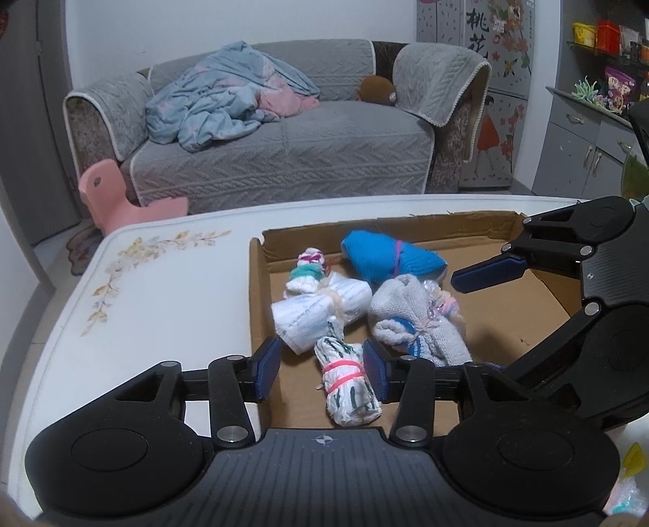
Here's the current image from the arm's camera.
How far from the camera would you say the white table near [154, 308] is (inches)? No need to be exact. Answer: Roughly 11 inches from the viewpoint.
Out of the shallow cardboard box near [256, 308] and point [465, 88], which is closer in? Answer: It looks like the shallow cardboard box near [256, 308] is nearer.
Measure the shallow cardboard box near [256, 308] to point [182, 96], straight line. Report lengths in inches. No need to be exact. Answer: roughly 47 inches
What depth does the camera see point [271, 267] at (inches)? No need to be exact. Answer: Close to 12 inches.
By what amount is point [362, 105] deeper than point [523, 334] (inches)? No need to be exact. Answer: 39 inches more distance.
